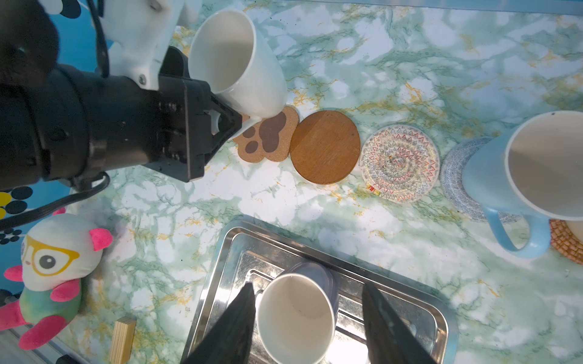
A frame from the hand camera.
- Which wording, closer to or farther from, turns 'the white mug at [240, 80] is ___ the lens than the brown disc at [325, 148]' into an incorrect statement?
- Farther from.
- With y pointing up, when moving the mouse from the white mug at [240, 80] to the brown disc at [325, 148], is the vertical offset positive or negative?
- Negative.
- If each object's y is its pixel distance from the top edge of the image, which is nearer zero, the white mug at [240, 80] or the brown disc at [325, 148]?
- The white mug.
